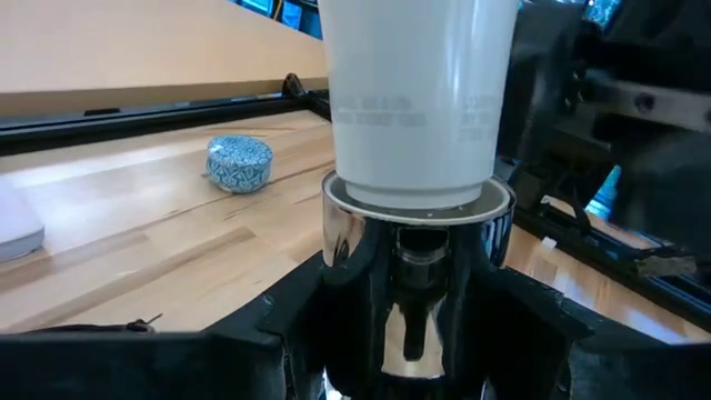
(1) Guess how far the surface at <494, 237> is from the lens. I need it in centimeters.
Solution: 6.6 centimeters
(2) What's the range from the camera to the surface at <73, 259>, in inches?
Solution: 9.5 inches
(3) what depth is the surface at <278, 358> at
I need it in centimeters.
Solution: 5.7 centimeters
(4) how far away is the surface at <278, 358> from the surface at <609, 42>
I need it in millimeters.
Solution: 155 millimeters
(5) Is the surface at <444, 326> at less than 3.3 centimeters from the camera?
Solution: No
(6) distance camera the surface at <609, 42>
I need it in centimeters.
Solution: 13.2 centimeters
